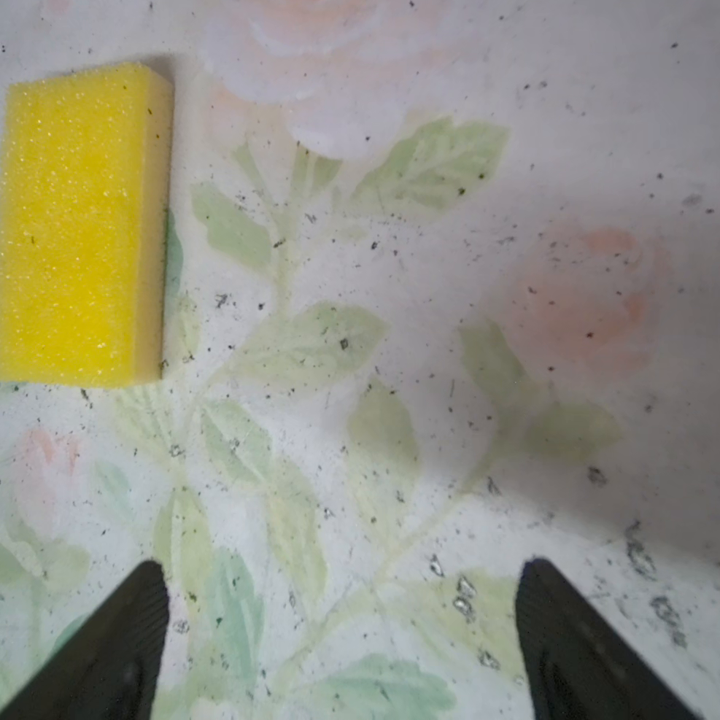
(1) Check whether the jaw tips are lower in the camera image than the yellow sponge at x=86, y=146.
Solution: Yes.
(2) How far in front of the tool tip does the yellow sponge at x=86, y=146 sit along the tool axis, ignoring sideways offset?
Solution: 134 mm.
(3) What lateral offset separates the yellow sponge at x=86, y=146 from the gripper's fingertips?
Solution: Left 96 mm.
